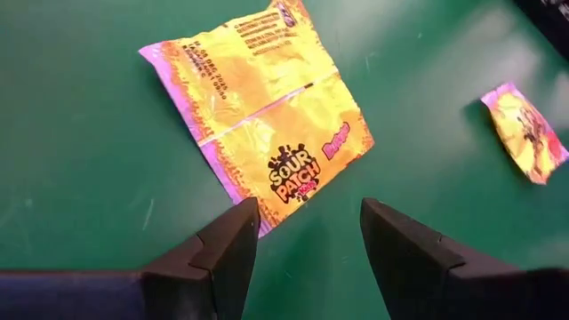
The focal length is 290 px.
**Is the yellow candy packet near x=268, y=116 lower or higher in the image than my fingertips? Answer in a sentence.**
In the image, the yellow candy packet near x=268, y=116 appears higher than the fingertips.

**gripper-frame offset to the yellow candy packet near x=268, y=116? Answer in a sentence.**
The hand-frame displacement from the fingertips to the yellow candy packet near x=268, y=116 is 1.8 centimeters to the left, 3.3 centimeters up and 2.1 centimeters forward.

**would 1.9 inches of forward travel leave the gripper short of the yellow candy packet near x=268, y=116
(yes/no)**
no

